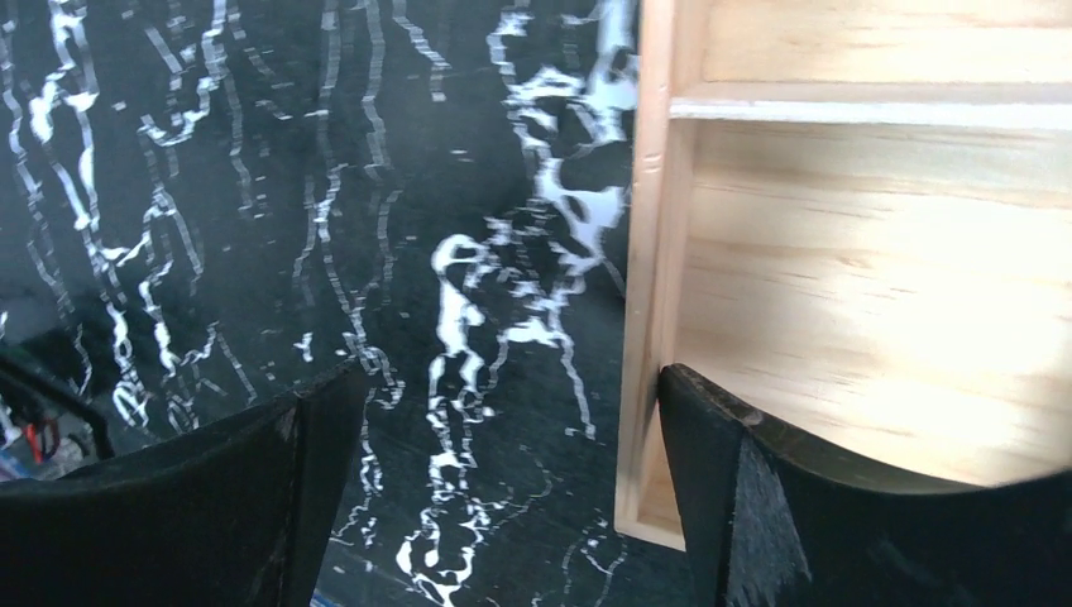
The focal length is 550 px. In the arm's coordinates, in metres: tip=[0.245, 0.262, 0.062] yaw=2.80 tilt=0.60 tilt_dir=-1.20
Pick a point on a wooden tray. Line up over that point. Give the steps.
Wooden tray: at (850, 233)
Spot straight below the gripper: (567, 308)
Offset right in the picture ≈ 0.079 m
Offset up in the picture ≈ 0.038 m
Picture right, in the arm's axes = (cos(yaw), sin(yaw)) = (cos(2.80), sin(2.80)) = (-0.942, 0.335)
Picture up, in the arm's axes = (-sin(yaw), cos(yaw)) = (-0.335, -0.942)
Move = offset right · picture right + offset up · picture up = 0.079 · (-0.942, 0.335) + 0.038 · (-0.335, -0.942) = (-0.087, -0.009) m
Target = tip + move = (0.245, 0.262) + (-0.087, -0.009) = (0.158, 0.253) m
Distance to move = √((-0.087)² + (-0.009)²) = 0.087 m
Lined up before the move (within 0.02 m)? 0.087 ≥ 0.02, so no
